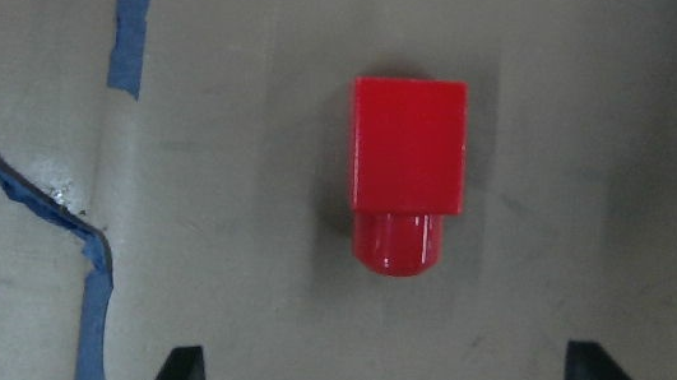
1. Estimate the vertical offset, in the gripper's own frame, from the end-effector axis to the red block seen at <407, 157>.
Shift 0.053 meters up.
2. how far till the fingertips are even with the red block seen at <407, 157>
0.008 meters from the fingertips.
